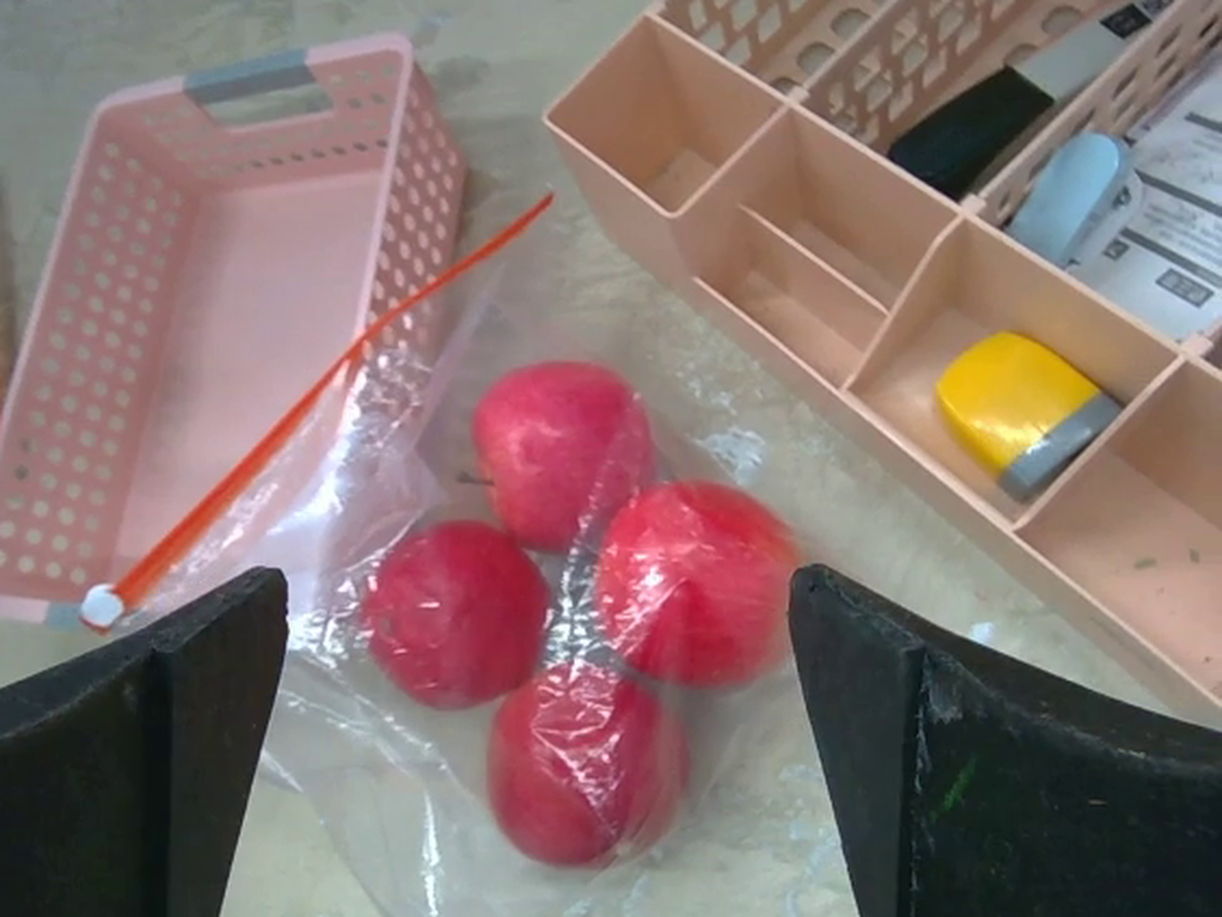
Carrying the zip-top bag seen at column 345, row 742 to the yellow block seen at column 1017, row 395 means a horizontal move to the right in the frame.
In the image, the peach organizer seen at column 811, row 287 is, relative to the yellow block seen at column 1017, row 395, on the left.
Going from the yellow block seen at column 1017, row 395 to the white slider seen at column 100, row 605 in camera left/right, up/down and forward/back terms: 35.3 centimetres to the left, 8.2 centimetres down and 5.2 centimetres forward.
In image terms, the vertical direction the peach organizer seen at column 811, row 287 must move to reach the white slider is down.
